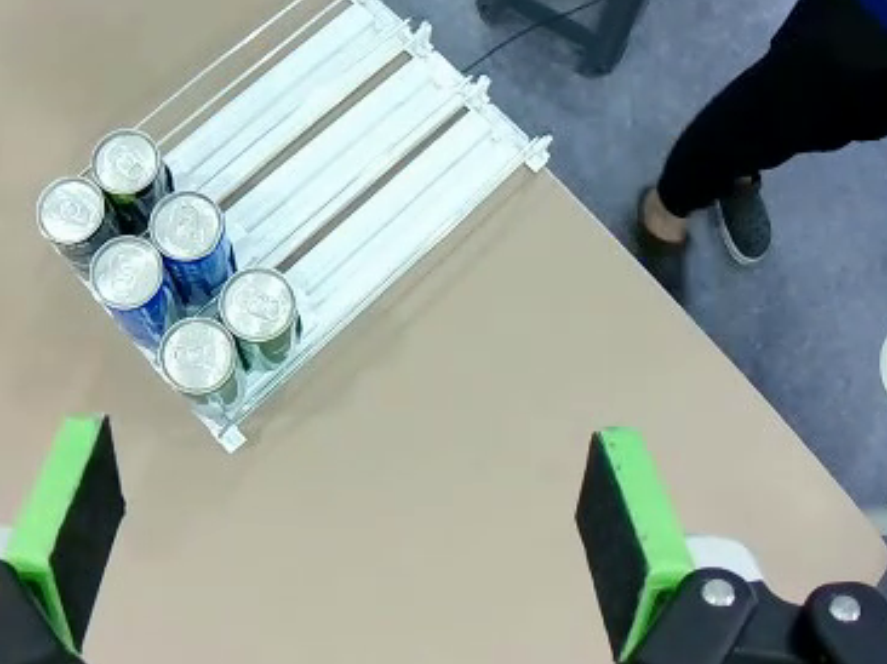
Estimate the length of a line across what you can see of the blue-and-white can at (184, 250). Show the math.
Real size ≈ 4.5 cm
Edges: (164, 260), (223, 232)
Apparent size = √((223 - 164)² + (260 - 232)²) = 65 px
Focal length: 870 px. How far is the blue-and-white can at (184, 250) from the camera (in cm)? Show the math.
Distance from the camera = focal length × real size / apparent size = 870 × 4.5 / 65 = 60.2 cm
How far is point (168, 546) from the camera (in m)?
0.654
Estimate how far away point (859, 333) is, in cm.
168.5
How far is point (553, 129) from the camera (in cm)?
178.2
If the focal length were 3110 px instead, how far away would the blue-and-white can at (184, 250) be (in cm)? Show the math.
Distance from the camera = focal length × real size / apparent size = 3110 × 4.5 / 65 = 215.3 cm
